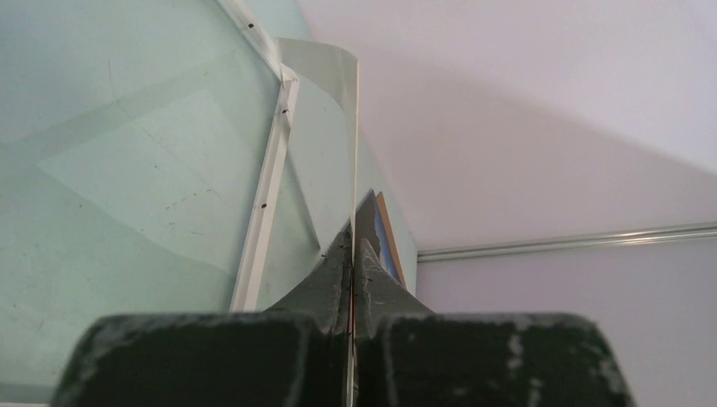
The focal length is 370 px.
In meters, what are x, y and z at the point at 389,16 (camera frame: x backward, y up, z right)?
(-0.600, 0.303, 0.050)

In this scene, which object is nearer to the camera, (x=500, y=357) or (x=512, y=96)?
(x=500, y=357)

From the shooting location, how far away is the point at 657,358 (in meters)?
0.78

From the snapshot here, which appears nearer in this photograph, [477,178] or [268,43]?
[268,43]

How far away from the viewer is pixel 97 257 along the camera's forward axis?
0.869ft

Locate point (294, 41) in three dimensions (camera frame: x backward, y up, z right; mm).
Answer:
(-572, 251, -99)

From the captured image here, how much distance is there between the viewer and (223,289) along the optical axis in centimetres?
37.1

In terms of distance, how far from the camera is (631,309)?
33.62 inches

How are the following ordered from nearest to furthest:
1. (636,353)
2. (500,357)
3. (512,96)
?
(500,357), (512,96), (636,353)

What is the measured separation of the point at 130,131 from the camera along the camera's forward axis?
301 mm

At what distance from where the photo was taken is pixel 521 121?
2.340 feet

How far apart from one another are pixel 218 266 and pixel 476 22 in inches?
20.66

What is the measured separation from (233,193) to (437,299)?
0.80 m

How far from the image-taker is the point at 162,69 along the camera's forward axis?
1.115 ft

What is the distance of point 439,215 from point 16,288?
33.97 inches

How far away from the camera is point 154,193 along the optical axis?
315 mm
